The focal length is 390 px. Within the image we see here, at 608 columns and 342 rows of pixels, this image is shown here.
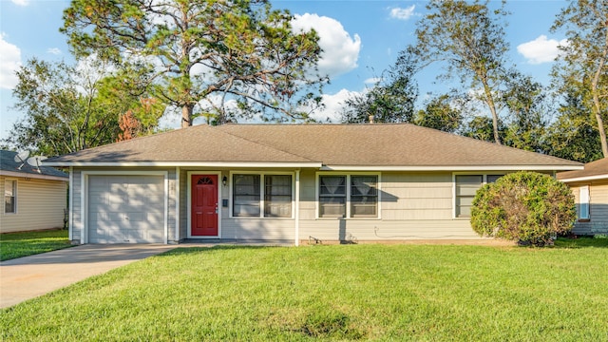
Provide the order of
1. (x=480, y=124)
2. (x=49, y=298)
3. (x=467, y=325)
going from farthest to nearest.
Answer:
(x=480, y=124) → (x=49, y=298) → (x=467, y=325)

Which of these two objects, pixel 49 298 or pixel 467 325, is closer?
pixel 467 325

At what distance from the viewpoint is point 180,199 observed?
11055 millimetres

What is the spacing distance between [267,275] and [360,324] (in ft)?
8.43

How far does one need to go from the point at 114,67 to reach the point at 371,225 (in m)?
19.4

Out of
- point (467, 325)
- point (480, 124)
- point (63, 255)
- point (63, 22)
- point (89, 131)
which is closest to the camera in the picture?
point (467, 325)

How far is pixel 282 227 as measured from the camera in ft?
37.8

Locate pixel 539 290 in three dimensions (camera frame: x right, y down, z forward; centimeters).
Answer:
(351, 178, 579)

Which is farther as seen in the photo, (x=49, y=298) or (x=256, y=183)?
(x=256, y=183)

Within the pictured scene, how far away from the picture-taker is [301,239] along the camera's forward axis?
1149cm

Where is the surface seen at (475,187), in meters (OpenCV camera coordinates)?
(5.12, 0.50, 11.59)

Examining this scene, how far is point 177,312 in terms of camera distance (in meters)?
4.64

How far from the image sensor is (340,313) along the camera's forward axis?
4.65 metres

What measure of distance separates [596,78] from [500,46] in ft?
17.3

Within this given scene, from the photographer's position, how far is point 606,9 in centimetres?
1997

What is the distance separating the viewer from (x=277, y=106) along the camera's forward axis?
68.9 feet

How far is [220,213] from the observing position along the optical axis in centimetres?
1149

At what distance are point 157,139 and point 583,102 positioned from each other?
2231cm

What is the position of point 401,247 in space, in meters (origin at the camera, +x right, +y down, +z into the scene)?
(2.55, 2.00, 10.18)

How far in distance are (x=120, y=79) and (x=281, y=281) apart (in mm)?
16972

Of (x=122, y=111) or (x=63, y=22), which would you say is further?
(x=122, y=111)

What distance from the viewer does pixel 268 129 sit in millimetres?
14117

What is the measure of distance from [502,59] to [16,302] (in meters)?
25.5
